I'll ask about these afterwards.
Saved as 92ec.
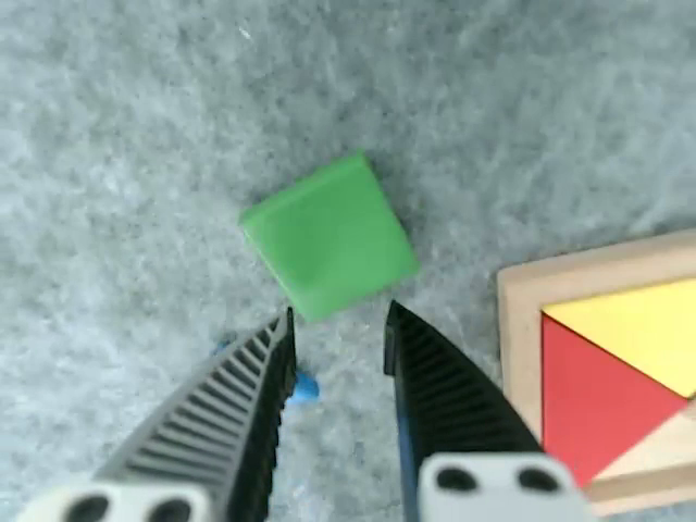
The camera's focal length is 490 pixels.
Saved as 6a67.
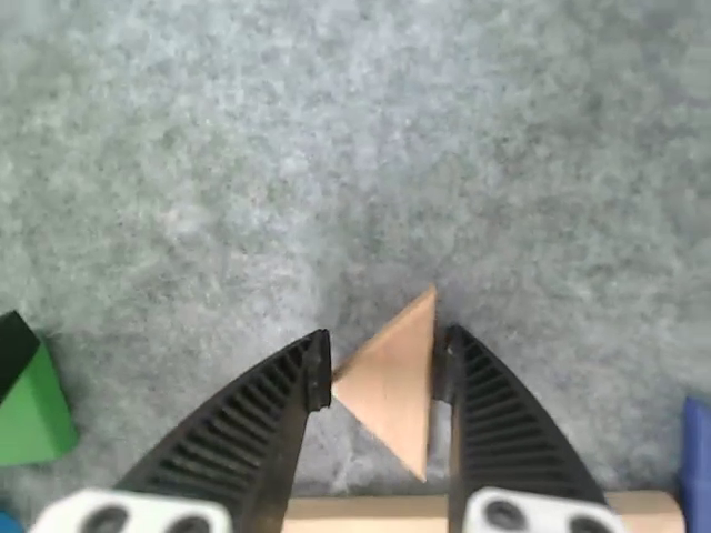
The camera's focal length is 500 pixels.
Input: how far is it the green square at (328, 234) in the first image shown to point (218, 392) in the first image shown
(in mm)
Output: It's about 54 mm.
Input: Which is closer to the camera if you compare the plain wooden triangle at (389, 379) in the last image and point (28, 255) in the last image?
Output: I'd say the plain wooden triangle at (389, 379) in the last image.
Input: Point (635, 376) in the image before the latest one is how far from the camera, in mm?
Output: Approximately 159 mm.
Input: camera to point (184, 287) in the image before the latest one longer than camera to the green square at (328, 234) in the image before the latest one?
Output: Yes.
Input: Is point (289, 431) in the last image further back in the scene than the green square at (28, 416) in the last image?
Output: No.
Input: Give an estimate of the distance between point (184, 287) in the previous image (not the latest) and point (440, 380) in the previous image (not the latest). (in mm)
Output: That's roughly 91 mm.
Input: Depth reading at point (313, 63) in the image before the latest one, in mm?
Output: Maybe 122 mm.
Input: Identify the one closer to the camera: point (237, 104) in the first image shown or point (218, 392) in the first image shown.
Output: Looks like point (218, 392) in the first image shown.
